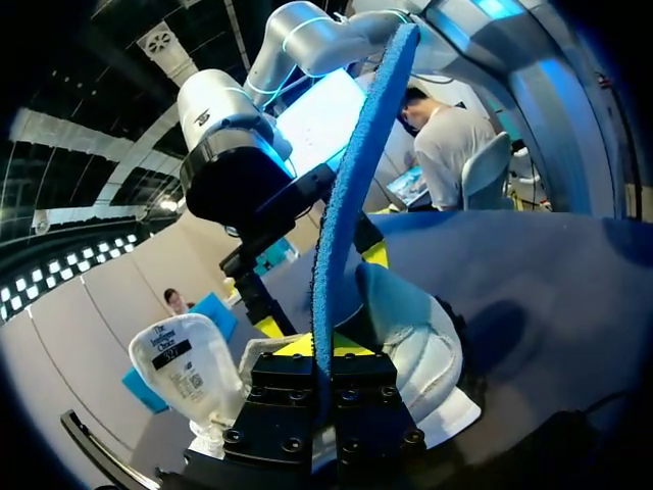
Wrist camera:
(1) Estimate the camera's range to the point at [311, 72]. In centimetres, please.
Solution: 30.7
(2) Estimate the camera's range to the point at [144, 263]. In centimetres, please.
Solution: 186.5
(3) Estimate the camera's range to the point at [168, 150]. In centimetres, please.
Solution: 419.6
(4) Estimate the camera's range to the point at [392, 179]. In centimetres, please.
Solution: 187.2
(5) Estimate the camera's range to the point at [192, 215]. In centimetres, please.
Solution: 239.9
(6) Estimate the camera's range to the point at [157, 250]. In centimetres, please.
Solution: 205.9
